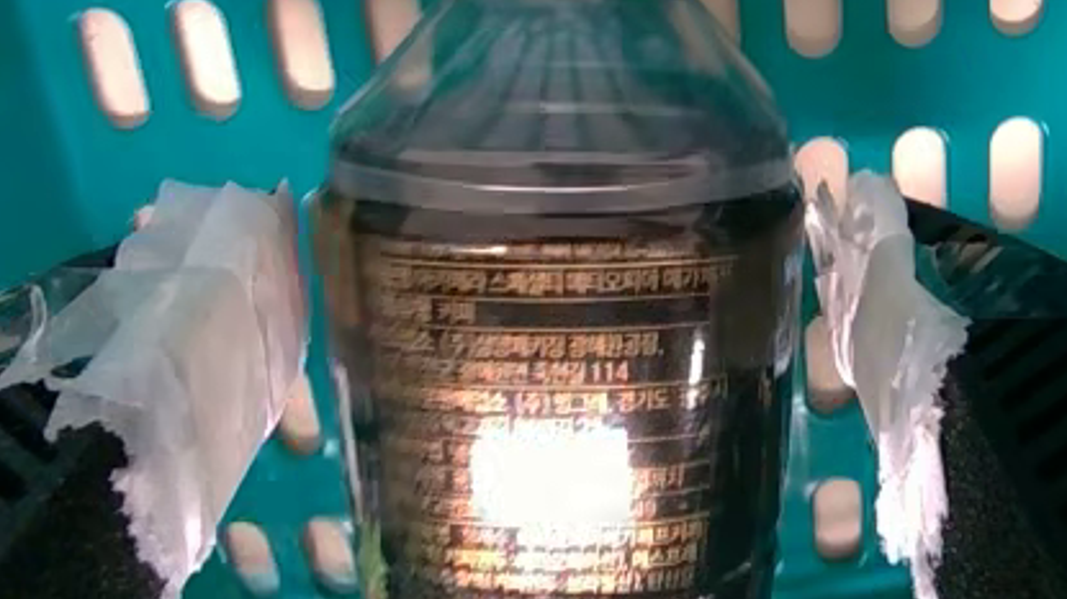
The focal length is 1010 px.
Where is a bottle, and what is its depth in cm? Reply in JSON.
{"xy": [561, 214], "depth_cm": 11.9}
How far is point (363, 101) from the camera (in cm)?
13.3
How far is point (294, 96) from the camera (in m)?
0.19
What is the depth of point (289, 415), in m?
0.21
